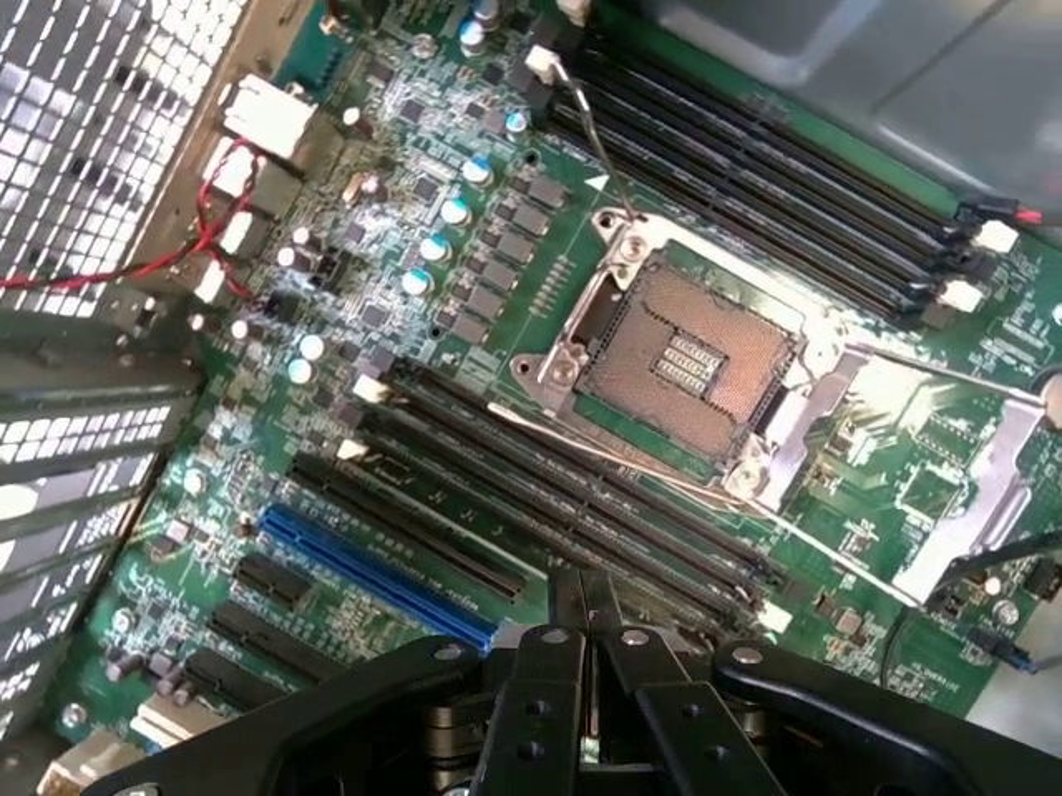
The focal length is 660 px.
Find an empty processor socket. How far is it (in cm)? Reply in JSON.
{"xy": [689, 355], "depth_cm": 21.9}
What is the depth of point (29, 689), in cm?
22.7
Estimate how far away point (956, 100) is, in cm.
17.4
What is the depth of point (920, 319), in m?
0.198
